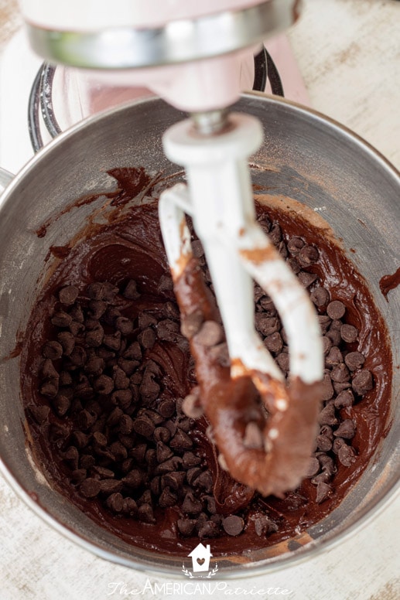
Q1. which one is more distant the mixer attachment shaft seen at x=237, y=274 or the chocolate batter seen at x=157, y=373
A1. the chocolate batter

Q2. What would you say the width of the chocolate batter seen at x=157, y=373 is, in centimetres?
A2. 18.4 cm

